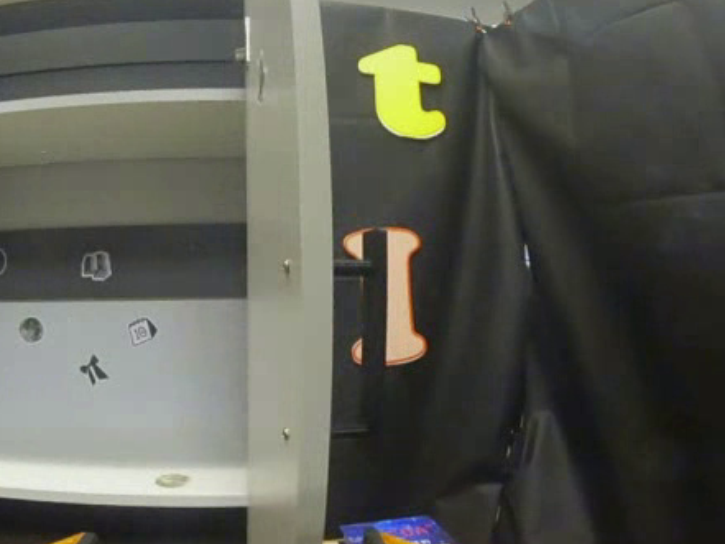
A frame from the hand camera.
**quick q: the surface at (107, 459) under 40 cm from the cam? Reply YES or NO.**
NO

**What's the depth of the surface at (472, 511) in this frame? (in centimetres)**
112.8 cm

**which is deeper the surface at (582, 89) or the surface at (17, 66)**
the surface at (582, 89)

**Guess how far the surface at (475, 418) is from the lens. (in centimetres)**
116.8 cm

